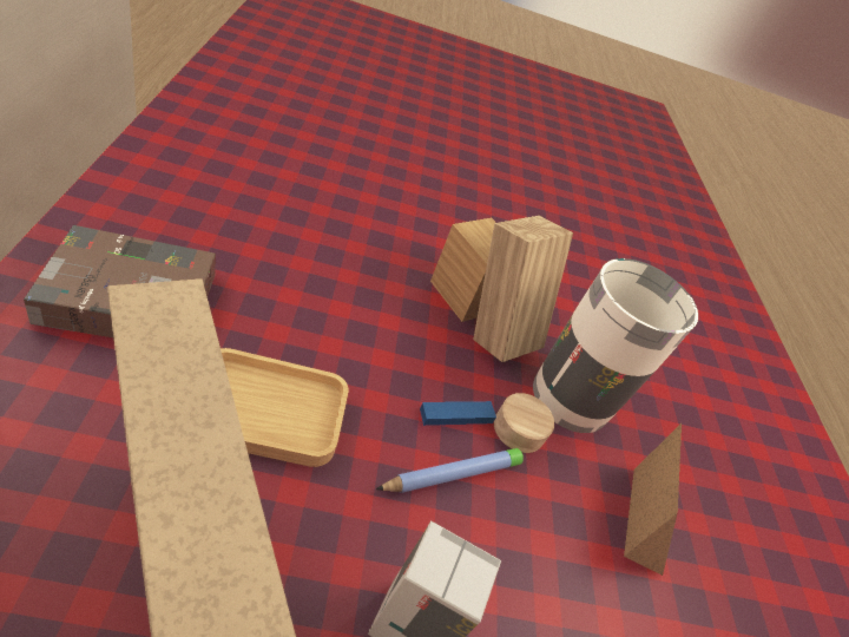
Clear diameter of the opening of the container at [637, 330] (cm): 7.9
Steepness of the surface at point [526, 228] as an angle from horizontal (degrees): 17
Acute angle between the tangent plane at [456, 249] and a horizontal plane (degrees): 90
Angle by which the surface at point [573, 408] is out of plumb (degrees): 2
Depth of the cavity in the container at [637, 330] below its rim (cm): 14.0
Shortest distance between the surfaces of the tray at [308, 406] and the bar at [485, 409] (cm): 6.5
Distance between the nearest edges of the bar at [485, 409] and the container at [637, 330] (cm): 5.3
